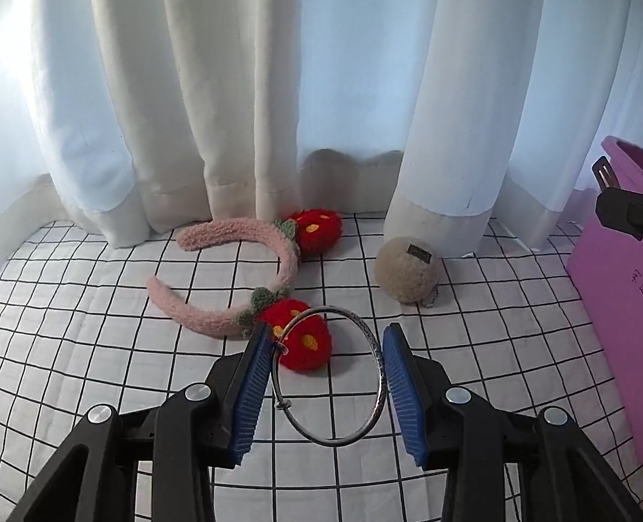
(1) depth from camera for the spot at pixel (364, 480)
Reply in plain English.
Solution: The picture puts the spot at pixel (364, 480) at a depth of 0.216 m.
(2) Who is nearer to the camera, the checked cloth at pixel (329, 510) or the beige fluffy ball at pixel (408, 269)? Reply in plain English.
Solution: Weighing the checked cloth at pixel (329, 510) against the beige fluffy ball at pixel (408, 269) for camera distance, the nearer is the checked cloth.
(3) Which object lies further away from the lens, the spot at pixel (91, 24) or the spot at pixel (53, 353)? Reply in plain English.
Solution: Of the spot at pixel (91, 24) and the spot at pixel (53, 353), the one farther from the camera is the spot at pixel (53, 353).
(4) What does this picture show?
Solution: A two-fingered gripper with blue pads is at a silver ring, with a fuzzy pink headband and a beige fluffy ball on a checked cloth behind it.
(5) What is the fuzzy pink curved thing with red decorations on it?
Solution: A plush headband
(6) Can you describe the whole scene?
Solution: A black gripper with blue pads reaches over a white cloth with a dark grid pattern, with a silver ring between its fingers. Beyond it are a fuzzy pink headband with red, yellow-spotted decorations and a beige fluffy ball. White curtains hang along the back, and part of a pink-purple container shows at the right edge.
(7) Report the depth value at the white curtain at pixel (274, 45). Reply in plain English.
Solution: The camera sees the white curtain at pixel (274, 45) at a depth of 0.233 m.
